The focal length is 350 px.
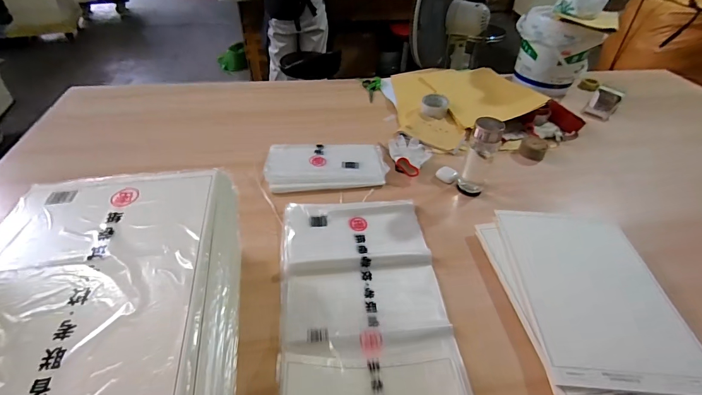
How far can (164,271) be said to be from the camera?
412 mm

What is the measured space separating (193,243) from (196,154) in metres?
0.723

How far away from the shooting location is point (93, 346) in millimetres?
350

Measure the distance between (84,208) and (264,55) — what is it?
2.279m

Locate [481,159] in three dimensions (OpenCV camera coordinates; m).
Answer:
(0.296, -0.087, 0.797)

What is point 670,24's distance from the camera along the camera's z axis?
1.624 m

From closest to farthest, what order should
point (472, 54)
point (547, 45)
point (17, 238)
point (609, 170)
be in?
1. point (17, 238)
2. point (609, 170)
3. point (547, 45)
4. point (472, 54)

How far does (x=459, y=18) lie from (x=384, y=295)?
110.7 centimetres

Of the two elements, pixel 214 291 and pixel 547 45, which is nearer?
pixel 214 291

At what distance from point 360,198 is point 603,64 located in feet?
6.635

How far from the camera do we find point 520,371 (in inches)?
22.26

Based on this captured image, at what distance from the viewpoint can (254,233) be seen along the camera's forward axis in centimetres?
76.0

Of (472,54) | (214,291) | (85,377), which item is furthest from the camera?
(472,54)

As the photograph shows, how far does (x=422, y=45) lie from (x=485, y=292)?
44.44 inches

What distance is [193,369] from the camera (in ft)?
1.121

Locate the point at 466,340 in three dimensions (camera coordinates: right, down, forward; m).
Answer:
(0.197, 0.244, 0.599)

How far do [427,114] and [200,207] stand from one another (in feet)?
2.620

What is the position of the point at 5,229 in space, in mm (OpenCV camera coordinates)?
(-468, 43, 475)

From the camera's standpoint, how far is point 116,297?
388mm

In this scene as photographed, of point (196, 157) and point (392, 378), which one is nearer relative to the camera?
point (392, 378)

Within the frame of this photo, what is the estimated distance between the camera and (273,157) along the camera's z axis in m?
0.925

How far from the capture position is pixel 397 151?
982 mm
